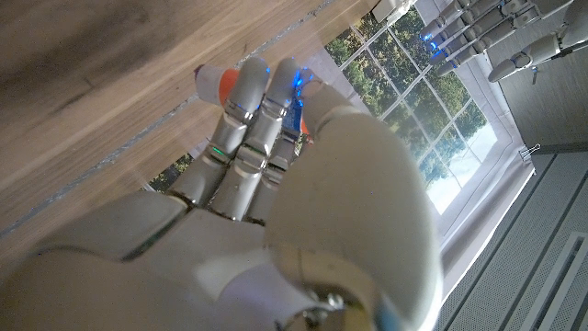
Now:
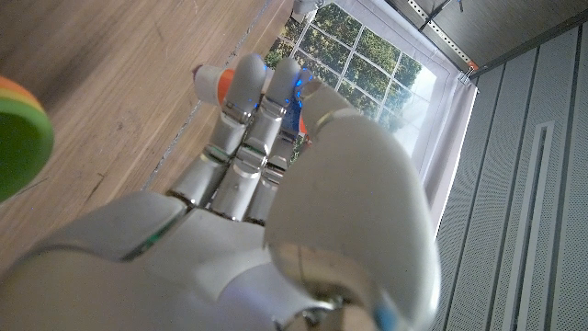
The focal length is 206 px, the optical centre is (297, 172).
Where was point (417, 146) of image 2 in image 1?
[453, 204]
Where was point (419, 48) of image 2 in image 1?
[491, 102]
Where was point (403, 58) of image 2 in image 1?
[471, 105]
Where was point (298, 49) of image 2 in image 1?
[366, 48]
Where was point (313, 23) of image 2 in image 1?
[391, 28]
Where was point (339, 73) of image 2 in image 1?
[400, 92]
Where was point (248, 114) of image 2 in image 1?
moved
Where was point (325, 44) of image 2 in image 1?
[396, 56]
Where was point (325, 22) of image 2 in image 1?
[403, 33]
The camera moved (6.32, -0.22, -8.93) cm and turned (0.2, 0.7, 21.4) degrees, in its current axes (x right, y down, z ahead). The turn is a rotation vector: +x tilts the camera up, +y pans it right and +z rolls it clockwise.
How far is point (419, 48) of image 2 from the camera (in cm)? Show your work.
Same point in image 1: (491, 102)
Lens distortion: small, but non-square pixels can throw off triangulation
Depth ≈ 87.4 cm
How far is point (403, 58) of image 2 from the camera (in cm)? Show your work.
Same point in image 1: (471, 105)
Lens distortion: small, but non-square pixels can throw off triangulation
Depth ≈ 86.0 cm
